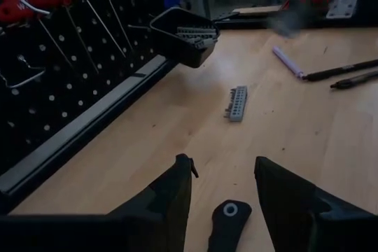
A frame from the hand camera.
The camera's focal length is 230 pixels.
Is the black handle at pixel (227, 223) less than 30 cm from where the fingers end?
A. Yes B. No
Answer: A
